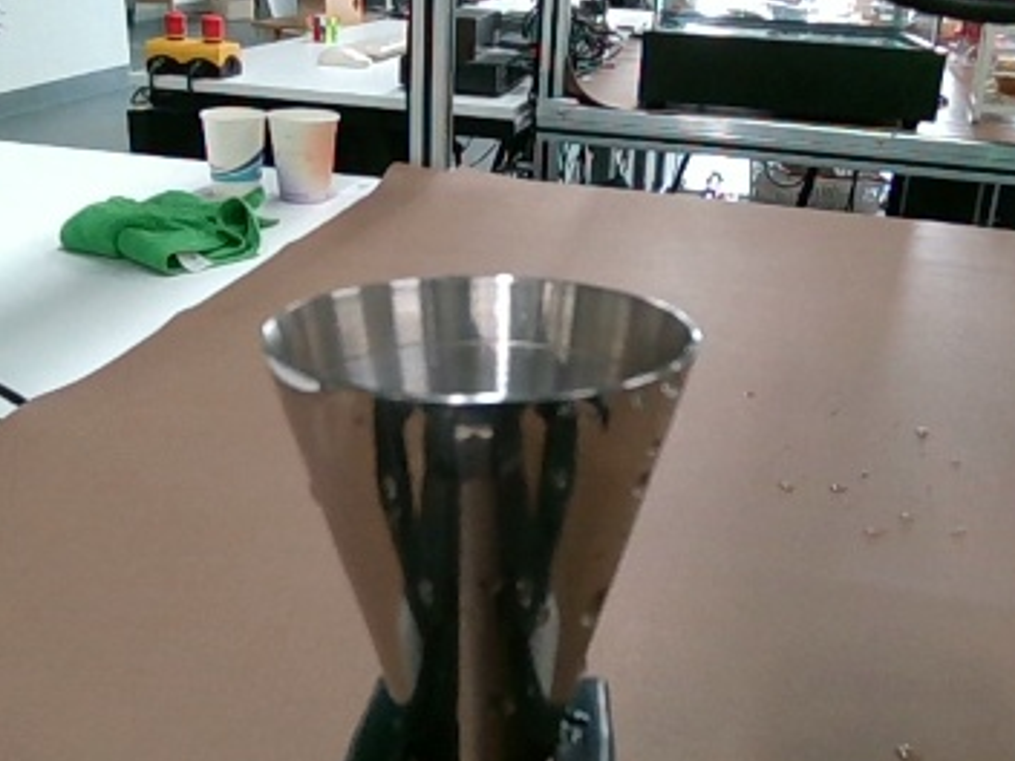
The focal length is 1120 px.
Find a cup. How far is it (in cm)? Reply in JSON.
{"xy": [298, 131], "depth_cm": 113.3}
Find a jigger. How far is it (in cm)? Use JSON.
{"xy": [477, 419], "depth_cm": 10.6}
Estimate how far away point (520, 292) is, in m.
0.15
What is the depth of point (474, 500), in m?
0.11
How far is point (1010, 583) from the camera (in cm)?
53.1
